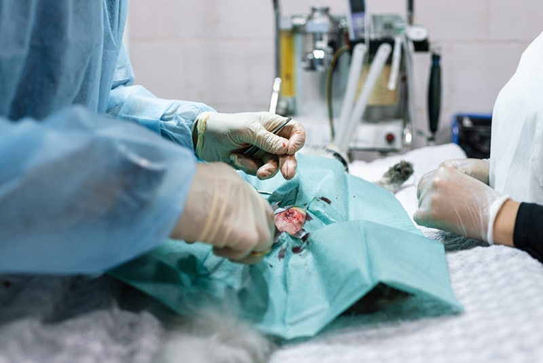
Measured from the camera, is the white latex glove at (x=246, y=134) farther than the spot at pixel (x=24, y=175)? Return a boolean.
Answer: true
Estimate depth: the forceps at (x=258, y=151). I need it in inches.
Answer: 42.9
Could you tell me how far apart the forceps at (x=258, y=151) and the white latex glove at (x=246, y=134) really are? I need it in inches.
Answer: 1.8
